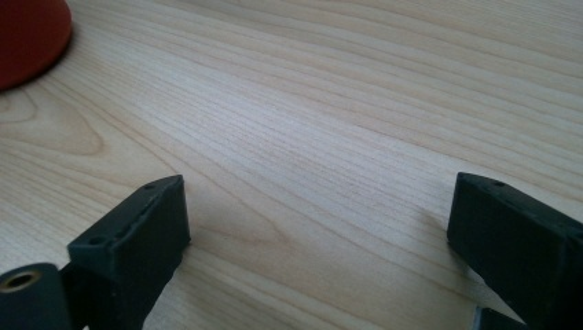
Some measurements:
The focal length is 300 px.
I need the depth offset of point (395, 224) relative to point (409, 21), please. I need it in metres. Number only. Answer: -0.052
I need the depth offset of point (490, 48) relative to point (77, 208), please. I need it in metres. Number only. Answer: 0.038
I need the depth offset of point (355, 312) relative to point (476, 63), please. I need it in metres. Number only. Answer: -0.050
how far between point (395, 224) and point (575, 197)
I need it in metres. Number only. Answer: 0.067
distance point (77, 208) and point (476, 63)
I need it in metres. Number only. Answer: 0.179
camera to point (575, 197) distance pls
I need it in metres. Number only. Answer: 0.107
